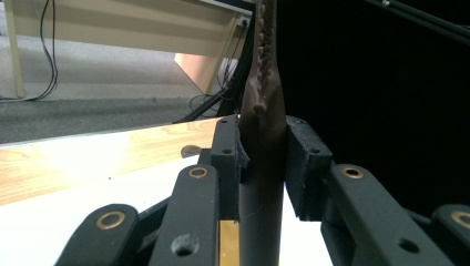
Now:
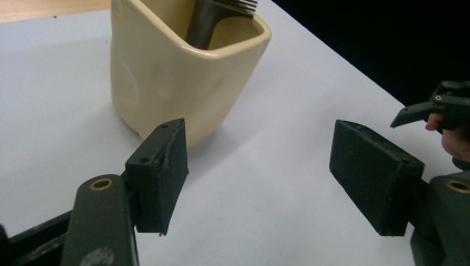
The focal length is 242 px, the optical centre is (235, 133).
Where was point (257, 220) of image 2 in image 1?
out of view
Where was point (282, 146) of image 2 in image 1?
out of view
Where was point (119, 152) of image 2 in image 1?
out of view
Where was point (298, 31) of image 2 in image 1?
hidden
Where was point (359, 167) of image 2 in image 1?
on the gripper
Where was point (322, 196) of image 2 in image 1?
out of view
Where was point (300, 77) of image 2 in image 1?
[320, 235]
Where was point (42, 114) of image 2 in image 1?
out of view
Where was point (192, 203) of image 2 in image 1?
out of view
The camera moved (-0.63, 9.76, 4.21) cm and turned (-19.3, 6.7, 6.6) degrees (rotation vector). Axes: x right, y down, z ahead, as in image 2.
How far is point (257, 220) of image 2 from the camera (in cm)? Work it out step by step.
Match in image 1: out of view, so can't triangulate
Depth by eye ~ 20.5 cm
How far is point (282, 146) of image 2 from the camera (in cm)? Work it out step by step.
Match in image 1: out of view, so can't triangulate
Depth by eye ~ 26.7 cm
